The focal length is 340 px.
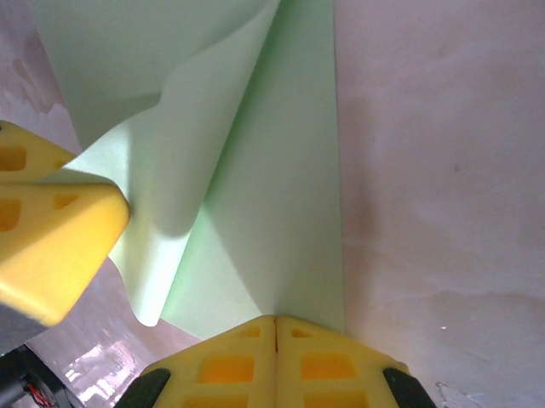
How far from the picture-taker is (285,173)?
7.2cm

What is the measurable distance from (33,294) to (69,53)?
0.074m

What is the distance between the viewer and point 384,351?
0.075 metres

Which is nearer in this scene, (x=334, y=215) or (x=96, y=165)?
(x=334, y=215)

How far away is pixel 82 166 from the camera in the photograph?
0.289 feet

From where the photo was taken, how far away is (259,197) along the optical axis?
7.9 cm

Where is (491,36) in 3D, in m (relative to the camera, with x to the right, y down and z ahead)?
(0.029, -0.023, 0.044)

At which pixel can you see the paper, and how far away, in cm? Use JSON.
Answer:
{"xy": [280, 169], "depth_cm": 7.2}

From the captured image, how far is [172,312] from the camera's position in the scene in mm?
127

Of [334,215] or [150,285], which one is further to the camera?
[150,285]

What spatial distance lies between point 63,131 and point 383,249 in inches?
4.87

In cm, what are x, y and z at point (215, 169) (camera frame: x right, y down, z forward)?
(-1.4, -1.0, 8.4)

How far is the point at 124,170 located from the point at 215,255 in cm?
3.4

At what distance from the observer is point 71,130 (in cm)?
12.2

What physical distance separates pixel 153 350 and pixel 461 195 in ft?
0.489

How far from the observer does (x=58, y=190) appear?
0.085 metres

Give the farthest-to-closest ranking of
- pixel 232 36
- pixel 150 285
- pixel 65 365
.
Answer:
1. pixel 65 365
2. pixel 150 285
3. pixel 232 36

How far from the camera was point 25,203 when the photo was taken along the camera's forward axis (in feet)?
0.262
